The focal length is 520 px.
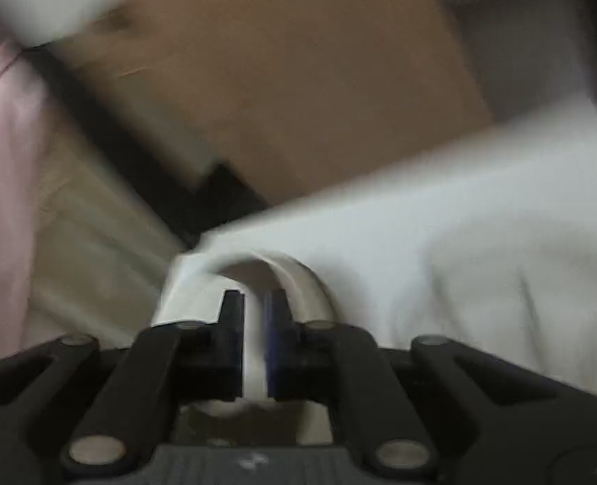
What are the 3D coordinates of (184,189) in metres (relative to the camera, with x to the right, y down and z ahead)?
(-0.083, -0.038, 0.370)

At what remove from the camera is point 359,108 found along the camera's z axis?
60.0cm

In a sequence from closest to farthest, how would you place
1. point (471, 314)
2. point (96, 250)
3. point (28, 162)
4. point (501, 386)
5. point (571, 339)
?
point (501, 386) < point (571, 339) < point (471, 314) < point (28, 162) < point (96, 250)

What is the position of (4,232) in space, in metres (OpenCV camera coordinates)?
(-0.324, -0.004, 0.509)

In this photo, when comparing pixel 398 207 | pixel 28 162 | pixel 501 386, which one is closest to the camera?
pixel 501 386

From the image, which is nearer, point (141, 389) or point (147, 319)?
point (141, 389)

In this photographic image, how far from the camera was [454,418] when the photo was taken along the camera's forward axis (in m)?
0.070

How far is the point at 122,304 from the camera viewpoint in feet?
2.043

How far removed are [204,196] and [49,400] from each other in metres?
0.321

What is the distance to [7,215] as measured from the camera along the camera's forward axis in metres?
0.515

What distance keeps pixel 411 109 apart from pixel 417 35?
0.320ft

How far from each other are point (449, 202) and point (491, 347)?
0.083m

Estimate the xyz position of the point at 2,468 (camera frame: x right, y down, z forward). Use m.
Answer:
(-0.033, 0.027, 0.049)

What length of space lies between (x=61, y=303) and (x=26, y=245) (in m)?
0.083

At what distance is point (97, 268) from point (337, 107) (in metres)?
0.356

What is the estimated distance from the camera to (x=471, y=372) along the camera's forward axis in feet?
0.272

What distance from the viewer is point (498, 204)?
241 mm

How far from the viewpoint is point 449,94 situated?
593mm

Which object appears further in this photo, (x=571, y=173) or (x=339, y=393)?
(x=571, y=173)

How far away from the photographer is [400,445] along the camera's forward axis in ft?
0.201

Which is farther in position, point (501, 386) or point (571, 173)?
point (571, 173)

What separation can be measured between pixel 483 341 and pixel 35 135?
0.566 meters

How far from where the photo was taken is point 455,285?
0.233m
